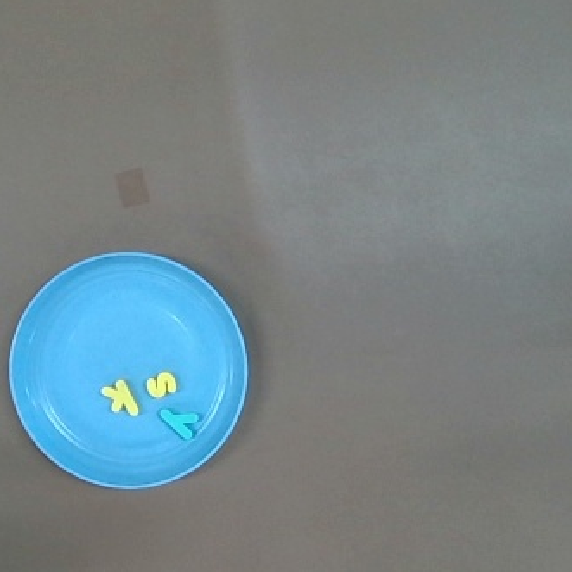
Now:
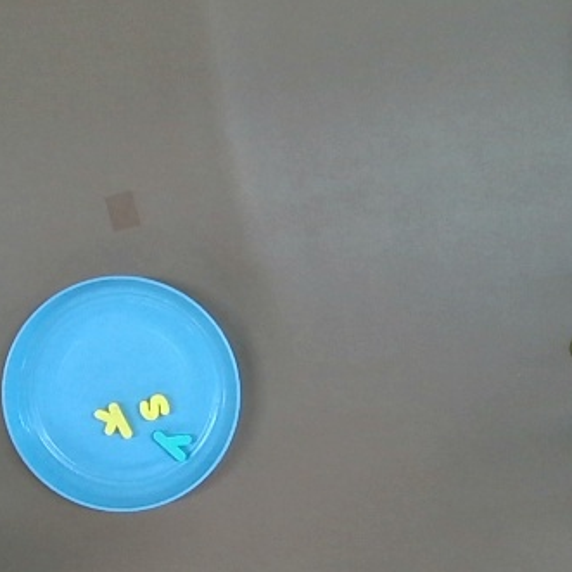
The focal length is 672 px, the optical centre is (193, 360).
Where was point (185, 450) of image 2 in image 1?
[192, 428]
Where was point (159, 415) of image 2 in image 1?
[166, 393]
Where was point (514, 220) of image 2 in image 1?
[523, 203]
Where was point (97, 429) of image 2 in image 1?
[104, 406]
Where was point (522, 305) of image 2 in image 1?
[531, 288]
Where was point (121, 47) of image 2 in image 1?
[133, 23]
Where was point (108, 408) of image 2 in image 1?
[114, 385]
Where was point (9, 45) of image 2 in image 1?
[21, 20]
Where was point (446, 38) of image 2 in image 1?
[459, 19]
